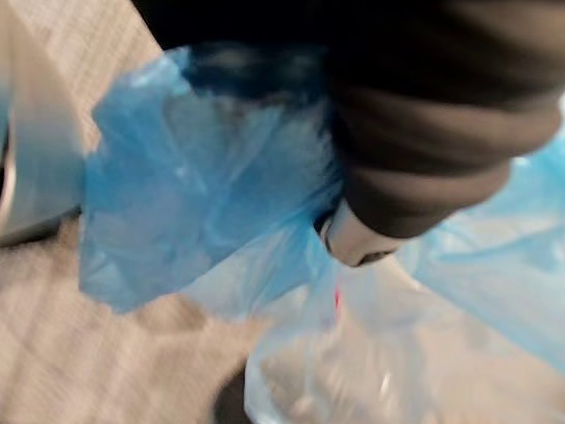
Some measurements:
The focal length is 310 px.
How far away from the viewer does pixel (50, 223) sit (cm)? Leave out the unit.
11.8
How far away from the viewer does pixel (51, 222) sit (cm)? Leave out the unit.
11.8
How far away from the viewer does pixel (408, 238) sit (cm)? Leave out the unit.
7.6
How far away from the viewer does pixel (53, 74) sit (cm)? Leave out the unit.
9.9
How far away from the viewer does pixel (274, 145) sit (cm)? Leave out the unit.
8.3
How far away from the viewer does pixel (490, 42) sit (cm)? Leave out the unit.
4.1
